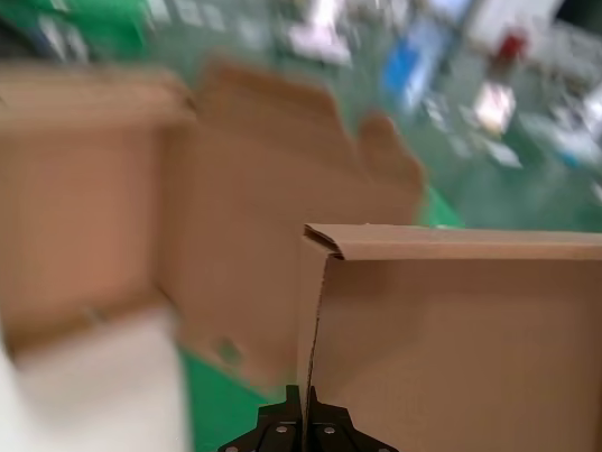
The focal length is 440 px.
Which is the closer of the two, the spot at pixel (195, 132) or the spot at pixel (290, 109)?
a: the spot at pixel (195, 132) b: the spot at pixel (290, 109)
=> b
Which is closer to where the photo was taken from, the spot at pixel (360, 130) or the spot at pixel (425, 330)?
a: the spot at pixel (360, 130) b: the spot at pixel (425, 330)
=> b
I need to know if the spot at pixel (176, 195) is closer than 70 cm to the camera.
a: Yes b: No
=> a
is the camera less than 50 cm away from the spot at pixel (266, 139)
a: No b: Yes
=> b
Tell me how far it is between the spot at pixel (425, 330) and the spot at pixel (266, 139).
a: 20.9 cm b: 14.2 cm
=> a
Find the distance between the spot at pixel (118, 340) and the camera.
a: 78.2 cm b: 42.8 cm
=> b
